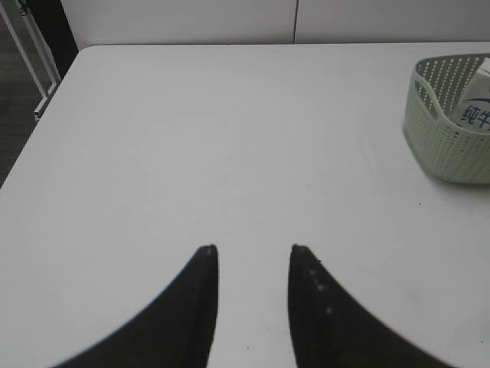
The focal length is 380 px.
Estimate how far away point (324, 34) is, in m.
0.635
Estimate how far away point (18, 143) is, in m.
1.477
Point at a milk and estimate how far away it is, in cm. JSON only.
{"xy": [479, 104], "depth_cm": 42.2}
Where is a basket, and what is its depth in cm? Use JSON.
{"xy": [445, 130], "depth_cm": 37.4}
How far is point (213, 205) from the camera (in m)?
0.411
